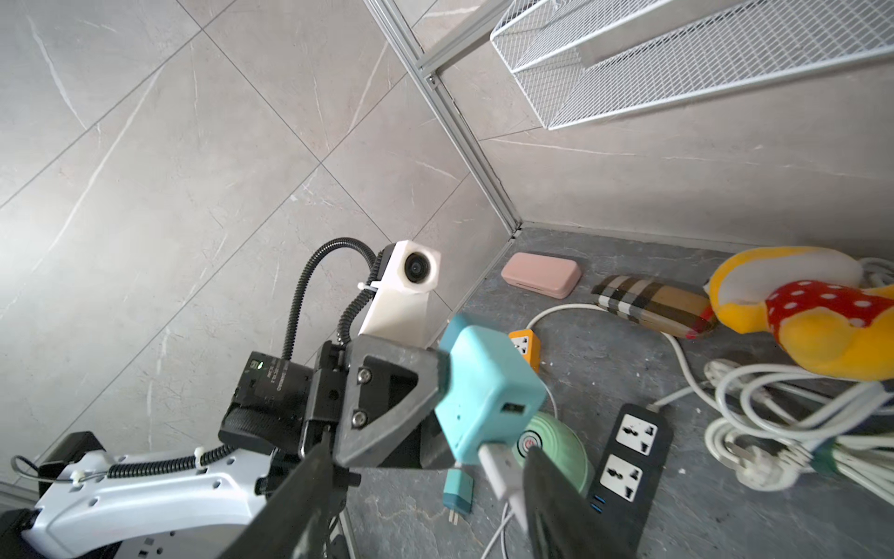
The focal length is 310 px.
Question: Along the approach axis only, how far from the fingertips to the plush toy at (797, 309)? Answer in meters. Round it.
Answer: 0.18 meters

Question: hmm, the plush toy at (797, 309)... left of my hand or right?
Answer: Right

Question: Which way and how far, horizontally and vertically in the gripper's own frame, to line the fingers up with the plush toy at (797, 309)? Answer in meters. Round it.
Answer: 0.32 meters to the right, 0.06 meters down

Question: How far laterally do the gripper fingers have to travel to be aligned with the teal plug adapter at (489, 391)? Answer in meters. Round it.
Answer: 0.02 meters to the right

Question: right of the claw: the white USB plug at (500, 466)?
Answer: Yep

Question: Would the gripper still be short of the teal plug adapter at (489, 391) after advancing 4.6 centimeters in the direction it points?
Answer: Nope

